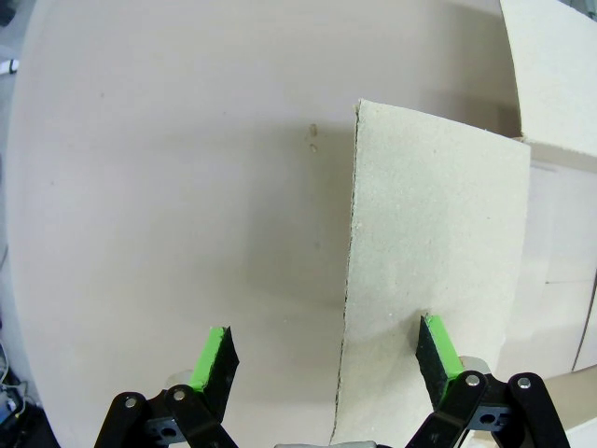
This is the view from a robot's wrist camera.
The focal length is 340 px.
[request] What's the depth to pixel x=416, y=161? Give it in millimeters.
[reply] Approximately 140 millimeters.
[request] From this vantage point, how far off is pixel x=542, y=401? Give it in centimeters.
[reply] The camera is 7.2 centimeters from pixel x=542, y=401.
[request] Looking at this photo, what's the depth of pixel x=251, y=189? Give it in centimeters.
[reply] It's roughly 27.0 centimeters from the lens.
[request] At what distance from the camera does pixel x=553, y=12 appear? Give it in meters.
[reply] It's 0.165 meters away.
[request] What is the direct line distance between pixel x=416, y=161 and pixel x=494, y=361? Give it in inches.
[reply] Somewhere around 4.7 inches.
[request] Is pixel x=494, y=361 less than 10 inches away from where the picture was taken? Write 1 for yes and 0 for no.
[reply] 1
